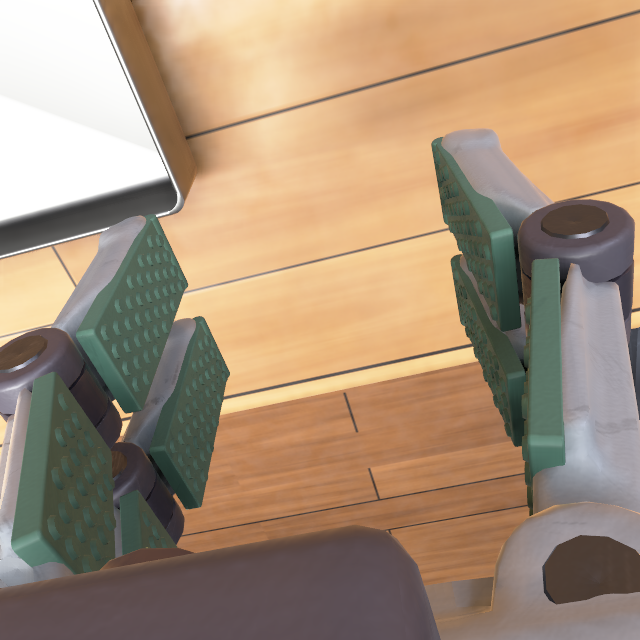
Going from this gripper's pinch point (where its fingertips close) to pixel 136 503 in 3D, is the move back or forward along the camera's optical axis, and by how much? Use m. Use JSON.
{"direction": "back", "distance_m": 0.027}

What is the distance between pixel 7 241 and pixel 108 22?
4.71 inches

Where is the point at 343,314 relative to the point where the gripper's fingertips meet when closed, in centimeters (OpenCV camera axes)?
(1.4, 0.1, 20.6)

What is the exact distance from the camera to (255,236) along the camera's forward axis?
313 millimetres

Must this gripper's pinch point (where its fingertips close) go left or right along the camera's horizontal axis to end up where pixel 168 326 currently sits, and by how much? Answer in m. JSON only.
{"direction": "left", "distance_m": 0.033}

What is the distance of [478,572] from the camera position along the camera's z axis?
1.78 m

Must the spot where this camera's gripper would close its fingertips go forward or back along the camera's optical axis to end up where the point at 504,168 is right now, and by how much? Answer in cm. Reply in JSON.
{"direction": "back", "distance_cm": 2.6}

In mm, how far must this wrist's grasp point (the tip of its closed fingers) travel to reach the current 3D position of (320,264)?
189

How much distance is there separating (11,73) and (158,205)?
8.5cm

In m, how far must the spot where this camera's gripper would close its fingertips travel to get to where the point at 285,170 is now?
0.17

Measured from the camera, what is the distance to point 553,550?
49 millimetres

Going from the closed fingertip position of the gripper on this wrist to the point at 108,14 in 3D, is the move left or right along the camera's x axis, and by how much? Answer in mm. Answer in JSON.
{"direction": "left", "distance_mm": 77}

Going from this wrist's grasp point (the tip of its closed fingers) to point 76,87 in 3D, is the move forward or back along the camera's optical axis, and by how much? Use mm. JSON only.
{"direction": "forward", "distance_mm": 130}

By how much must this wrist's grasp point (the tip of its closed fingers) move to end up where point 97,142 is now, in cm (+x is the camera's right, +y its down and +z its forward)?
(-10.4, -7.9, 14.5)

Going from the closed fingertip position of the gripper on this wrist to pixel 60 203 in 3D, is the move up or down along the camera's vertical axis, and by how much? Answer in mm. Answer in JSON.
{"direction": "up", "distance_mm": 54}

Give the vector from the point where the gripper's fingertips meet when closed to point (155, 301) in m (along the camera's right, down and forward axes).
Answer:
(-0.035, 0.000, -0.007)

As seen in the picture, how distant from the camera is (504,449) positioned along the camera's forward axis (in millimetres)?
1476

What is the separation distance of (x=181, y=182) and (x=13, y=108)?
0.09 metres

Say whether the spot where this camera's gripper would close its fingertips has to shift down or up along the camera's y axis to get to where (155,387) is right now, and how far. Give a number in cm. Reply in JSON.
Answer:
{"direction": "down", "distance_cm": 1.9}

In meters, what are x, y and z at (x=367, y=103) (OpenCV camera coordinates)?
(0.022, -0.099, 0.275)
